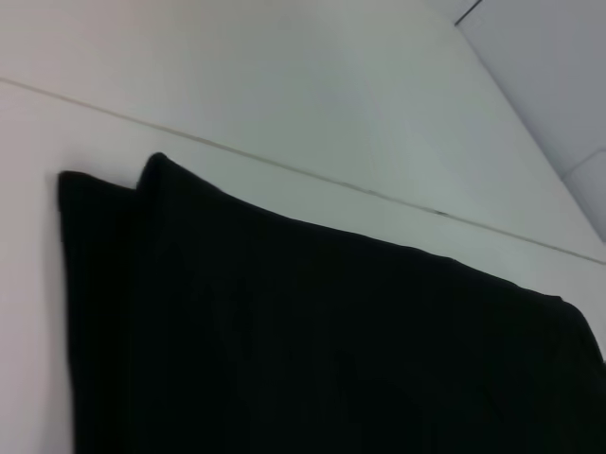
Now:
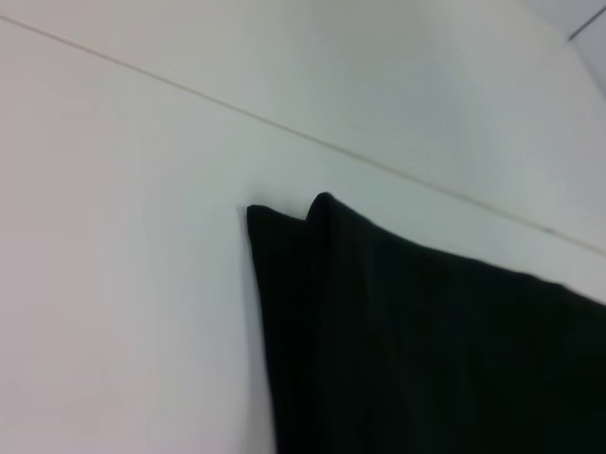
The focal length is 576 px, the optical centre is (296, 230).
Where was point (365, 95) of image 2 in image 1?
[234, 80]
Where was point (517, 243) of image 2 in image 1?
[409, 230]
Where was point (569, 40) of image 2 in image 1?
[455, 25]
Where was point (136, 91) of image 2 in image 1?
out of view
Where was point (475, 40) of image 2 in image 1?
[358, 24]
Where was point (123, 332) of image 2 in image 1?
out of view
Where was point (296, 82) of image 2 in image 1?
[147, 66]
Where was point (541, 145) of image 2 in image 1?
[430, 129]
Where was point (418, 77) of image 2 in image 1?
[295, 61]
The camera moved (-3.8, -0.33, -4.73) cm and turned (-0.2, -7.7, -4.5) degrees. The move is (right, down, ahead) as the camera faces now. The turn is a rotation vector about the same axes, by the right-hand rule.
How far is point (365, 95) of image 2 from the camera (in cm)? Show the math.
Match in image 1: (234, 80)
Lens distortion: small
Without the rotation = (234, 80) rotated by (0.2, 7.7, 4.5) degrees = (324, 77)
Parallax in x = 324 − 365 = -41 px
Pixels from centre = 324 − 296 = 28 px
Depth = (focal length × move right − pixels from centre × move ahead) ÷ parallax = (576 × (-3.8) − 28 × (-4.73)) ÷ (-41) = (-2188.8 − (-132.44)) ÷ (-41) = -2056.36 ÷ (-41) = 50.2 cm
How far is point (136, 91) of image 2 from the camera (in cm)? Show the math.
Match in image 1: out of view, so can't triangulate
Depth by eye ≈ 33.5 cm
